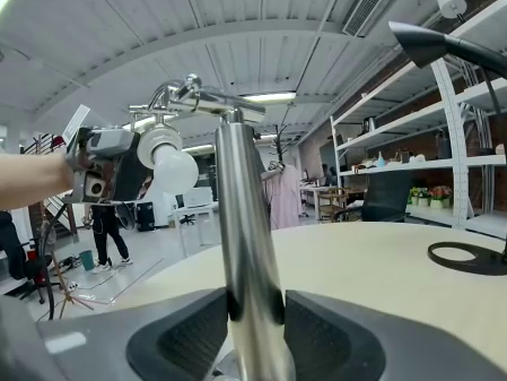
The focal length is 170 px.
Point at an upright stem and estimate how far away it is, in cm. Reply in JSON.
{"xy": [251, 252], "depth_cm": 8.3}
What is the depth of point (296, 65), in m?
2.219
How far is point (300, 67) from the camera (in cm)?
227.9
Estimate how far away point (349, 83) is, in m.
2.645
